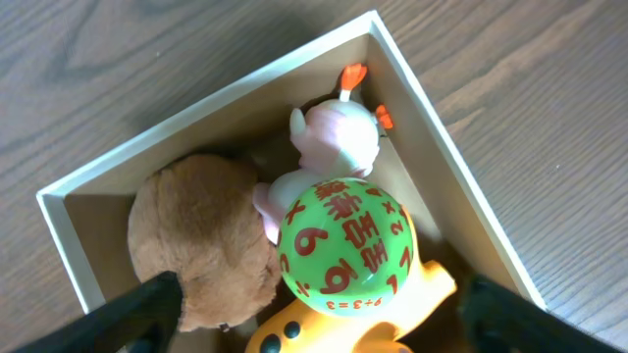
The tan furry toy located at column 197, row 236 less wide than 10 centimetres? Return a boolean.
true

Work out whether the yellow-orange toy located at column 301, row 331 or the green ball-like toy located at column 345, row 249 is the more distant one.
It's the yellow-orange toy.

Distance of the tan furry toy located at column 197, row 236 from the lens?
The depth is 16.1 centimetres.

